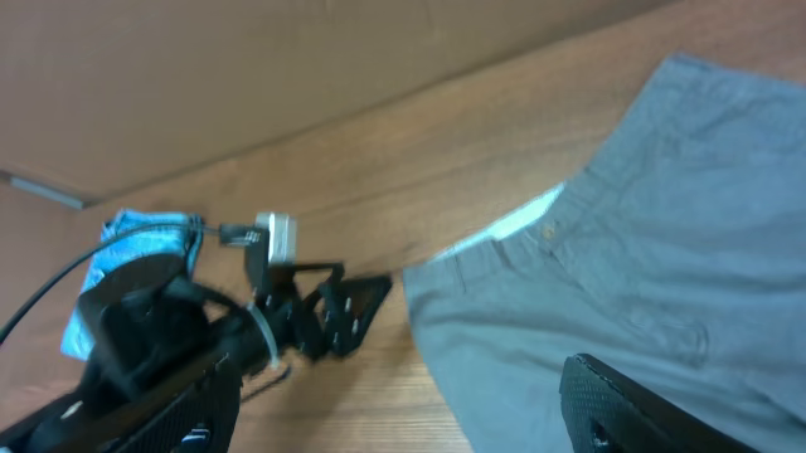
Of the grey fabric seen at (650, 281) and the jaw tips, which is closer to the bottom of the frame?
the jaw tips
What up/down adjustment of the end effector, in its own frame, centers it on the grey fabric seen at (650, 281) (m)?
down: 0.148 meters
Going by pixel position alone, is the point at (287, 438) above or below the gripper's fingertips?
below
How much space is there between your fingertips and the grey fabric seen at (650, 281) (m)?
roughly 0.400 meters
